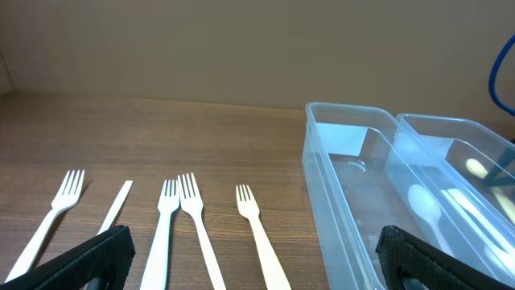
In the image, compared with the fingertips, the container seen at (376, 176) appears higher.
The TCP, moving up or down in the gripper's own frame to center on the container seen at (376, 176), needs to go 0.159 m down.
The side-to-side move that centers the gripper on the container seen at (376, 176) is 0.193 m to the right.
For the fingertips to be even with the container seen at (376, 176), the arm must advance 0.290 m.
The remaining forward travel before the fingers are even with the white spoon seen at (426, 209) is 0.192 m.
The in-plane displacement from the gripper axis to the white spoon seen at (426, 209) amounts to 0.217 m to the right and 0.147 m down.
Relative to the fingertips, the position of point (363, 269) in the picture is lower.
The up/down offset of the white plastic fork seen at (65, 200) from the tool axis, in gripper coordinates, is 0.132 m down.
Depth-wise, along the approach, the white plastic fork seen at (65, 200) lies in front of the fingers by 0.188 m.
